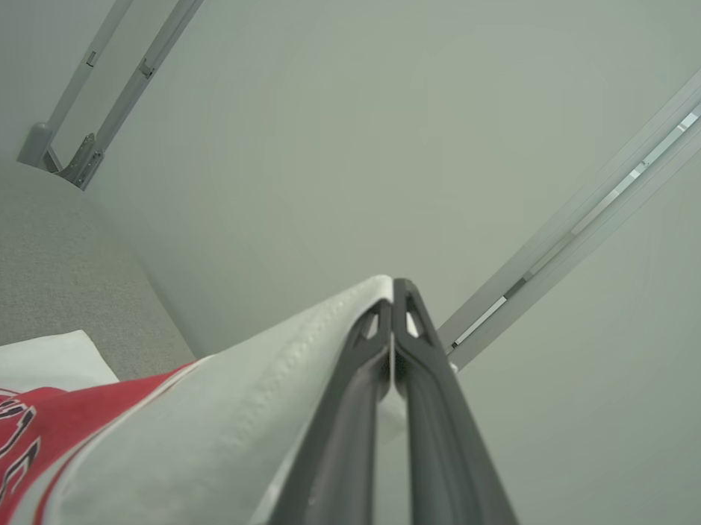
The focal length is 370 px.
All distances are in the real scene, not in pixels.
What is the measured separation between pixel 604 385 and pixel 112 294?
2.103 feet

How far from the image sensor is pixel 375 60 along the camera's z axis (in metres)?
0.593

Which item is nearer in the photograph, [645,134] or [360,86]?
[645,134]

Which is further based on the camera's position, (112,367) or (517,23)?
(517,23)

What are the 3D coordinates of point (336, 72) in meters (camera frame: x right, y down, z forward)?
(-0.023, -0.321, 0.622)

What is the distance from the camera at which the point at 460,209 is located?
1.788 feet

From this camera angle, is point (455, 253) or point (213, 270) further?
point (213, 270)

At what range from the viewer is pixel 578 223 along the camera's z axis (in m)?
0.478

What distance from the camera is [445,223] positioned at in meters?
0.555

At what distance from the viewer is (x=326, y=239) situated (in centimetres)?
64.4

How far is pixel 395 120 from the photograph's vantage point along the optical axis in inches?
22.92

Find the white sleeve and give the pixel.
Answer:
(201, 440)

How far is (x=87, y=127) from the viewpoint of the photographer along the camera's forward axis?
0.872 metres

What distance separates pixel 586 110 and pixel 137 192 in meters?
0.868

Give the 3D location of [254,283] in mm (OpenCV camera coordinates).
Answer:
(-177, 38, 711)

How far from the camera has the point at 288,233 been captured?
678 mm

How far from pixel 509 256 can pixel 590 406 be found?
23.4cm

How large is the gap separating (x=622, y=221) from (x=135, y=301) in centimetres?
63.4
